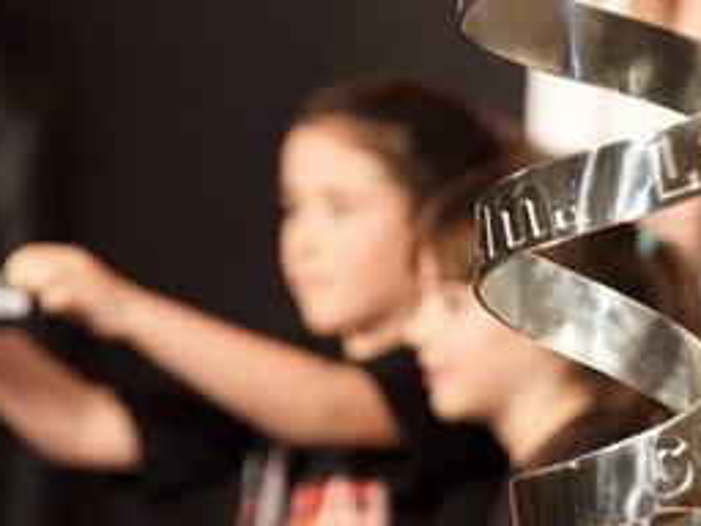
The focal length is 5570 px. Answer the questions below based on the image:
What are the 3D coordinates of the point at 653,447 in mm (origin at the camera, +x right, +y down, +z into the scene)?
(136, 83, 2503)

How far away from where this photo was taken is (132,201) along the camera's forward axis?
22.8 feet

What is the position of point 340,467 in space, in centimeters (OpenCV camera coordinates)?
(-1, 21, 564)

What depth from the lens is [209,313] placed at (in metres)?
6.82

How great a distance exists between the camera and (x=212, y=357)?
560 centimetres

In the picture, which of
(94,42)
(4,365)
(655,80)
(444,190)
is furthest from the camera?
(94,42)

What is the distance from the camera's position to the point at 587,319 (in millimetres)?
2564

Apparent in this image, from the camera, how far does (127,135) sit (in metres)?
6.98

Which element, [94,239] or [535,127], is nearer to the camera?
[535,127]

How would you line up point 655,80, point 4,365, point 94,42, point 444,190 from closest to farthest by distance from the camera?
point 655,80
point 444,190
point 4,365
point 94,42

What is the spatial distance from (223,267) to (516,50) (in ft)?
13.7

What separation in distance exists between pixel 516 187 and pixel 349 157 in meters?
2.95

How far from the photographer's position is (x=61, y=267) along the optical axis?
5.20 m

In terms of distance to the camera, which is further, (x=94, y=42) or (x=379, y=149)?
(x=94, y=42)

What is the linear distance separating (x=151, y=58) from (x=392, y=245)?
4.98ft

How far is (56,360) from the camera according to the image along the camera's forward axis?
20.9 feet

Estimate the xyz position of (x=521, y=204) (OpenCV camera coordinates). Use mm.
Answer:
(78, -27, 2544)

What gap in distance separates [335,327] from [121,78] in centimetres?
149

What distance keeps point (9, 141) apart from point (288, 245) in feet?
3.79

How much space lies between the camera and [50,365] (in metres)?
5.98

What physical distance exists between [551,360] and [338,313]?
2.85ft

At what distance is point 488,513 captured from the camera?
5487mm

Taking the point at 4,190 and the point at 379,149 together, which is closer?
the point at 379,149
